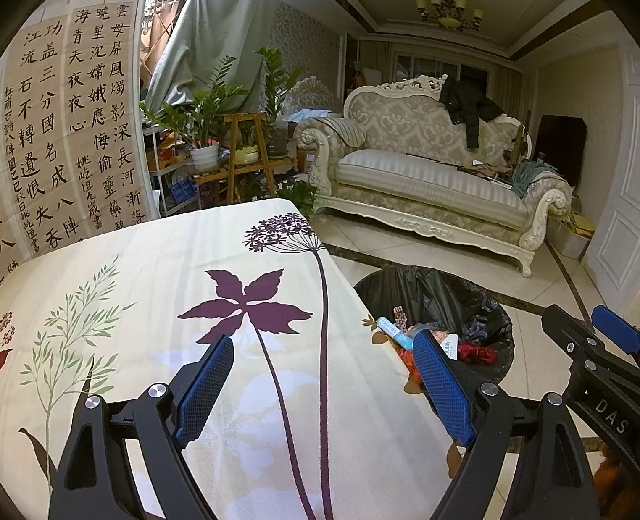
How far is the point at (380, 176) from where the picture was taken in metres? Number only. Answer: 1.47
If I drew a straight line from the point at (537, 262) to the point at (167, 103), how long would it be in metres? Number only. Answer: 2.63
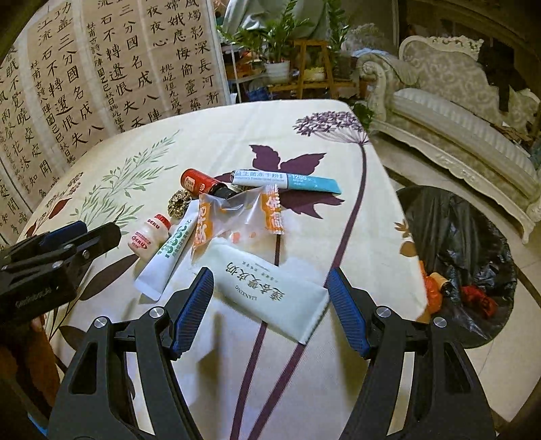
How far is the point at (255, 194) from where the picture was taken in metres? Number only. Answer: 0.16
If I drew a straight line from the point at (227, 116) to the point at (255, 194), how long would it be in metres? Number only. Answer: 0.27
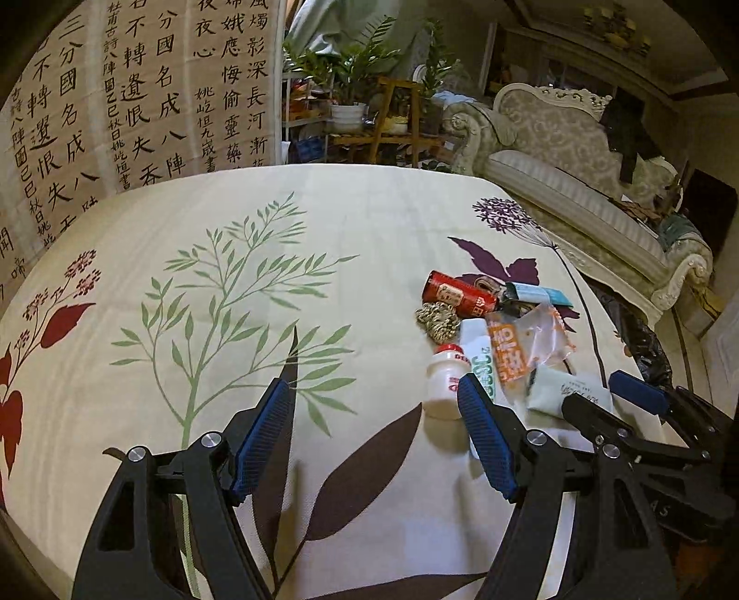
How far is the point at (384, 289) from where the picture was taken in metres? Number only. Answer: 0.21
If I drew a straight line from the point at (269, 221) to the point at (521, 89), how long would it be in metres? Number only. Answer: 2.33
